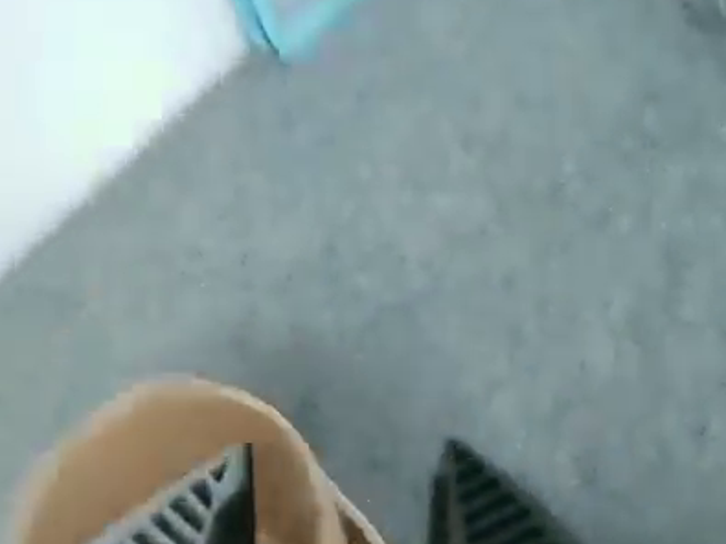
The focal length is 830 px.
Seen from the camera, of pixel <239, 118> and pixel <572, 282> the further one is pixel <239, 118>.
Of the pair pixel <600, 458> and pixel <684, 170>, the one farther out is pixel <684, 170>.
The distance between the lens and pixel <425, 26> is 0.54 metres.
